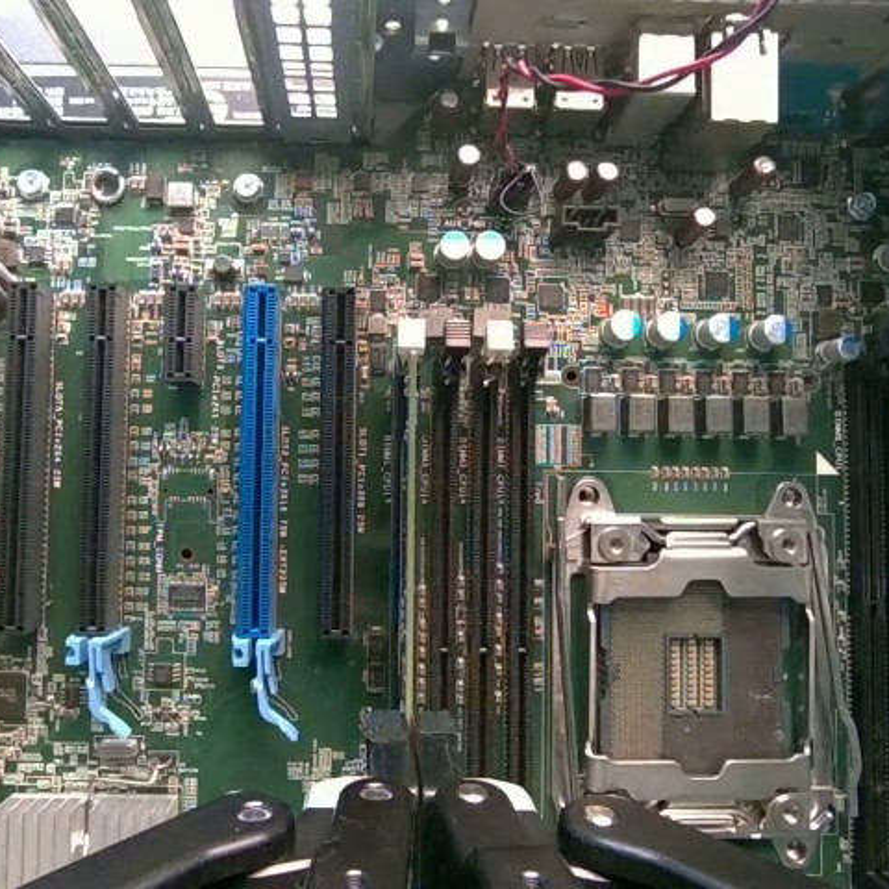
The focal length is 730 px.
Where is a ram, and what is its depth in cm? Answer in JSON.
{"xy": [399, 538], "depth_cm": 19.5}
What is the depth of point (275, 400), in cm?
19.1
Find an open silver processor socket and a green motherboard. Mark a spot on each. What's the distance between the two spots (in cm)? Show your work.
Open silver processor socket: pixel (701, 656), depth ≈ 19.4 cm
Green motherboard: pixel (182, 482), depth ≈ 19.6 cm
Offset across the image ≈ 14.7 cm
Depth offset = 19.6 − 19.4 = 0.2 cm
Total distance = √(offset across the image² + depth offset²) = √(14.7² + 0.2²) = 14.7 cm
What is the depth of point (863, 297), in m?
0.203
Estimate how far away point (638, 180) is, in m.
0.203
